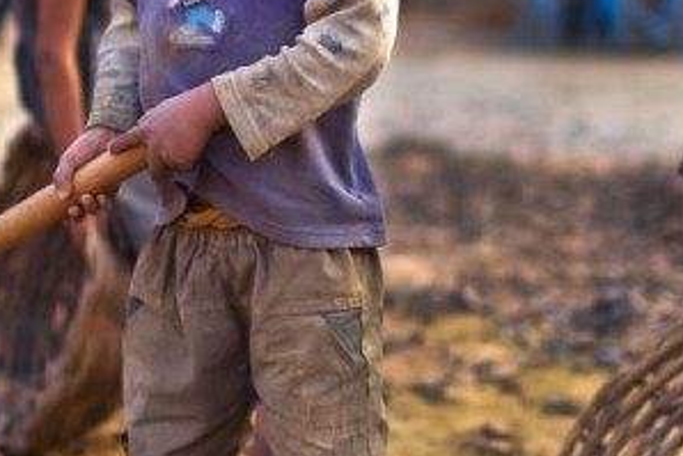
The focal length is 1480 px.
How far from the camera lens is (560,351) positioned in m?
4.79

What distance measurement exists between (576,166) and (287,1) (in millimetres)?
5196

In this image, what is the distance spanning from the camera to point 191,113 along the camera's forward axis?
2264 millimetres

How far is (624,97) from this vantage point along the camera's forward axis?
951cm

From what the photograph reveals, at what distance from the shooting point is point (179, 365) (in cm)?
251

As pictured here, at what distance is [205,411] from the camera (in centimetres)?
253

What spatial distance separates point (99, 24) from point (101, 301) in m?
0.71

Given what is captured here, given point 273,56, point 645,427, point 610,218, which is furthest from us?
point 610,218

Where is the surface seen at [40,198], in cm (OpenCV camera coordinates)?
(-50, -5, 244)

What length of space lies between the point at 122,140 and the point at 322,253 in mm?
369

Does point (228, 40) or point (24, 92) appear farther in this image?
point (24, 92)

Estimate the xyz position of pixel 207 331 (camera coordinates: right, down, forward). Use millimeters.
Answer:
(-224, 172, 2467)

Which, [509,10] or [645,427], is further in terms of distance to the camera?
[509,10]

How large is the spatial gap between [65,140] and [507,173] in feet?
13.0

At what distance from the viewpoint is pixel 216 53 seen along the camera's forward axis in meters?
2.37

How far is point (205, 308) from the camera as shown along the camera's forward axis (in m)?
2.46

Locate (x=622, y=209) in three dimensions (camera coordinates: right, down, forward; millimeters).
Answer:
(1218, -81, 6506)

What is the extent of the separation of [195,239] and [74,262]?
1841 mm

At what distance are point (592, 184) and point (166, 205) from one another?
15.5 ft

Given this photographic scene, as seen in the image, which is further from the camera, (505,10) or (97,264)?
(505,10)

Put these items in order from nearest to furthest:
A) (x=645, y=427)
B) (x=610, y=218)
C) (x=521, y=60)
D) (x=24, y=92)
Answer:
1. (x=645, y=427)
2. (x=24, y=92)
3. (x=610, y=218)
4. (x=521, y=60)

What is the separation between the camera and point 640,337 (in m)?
4.87

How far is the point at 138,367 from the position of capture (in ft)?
8.38
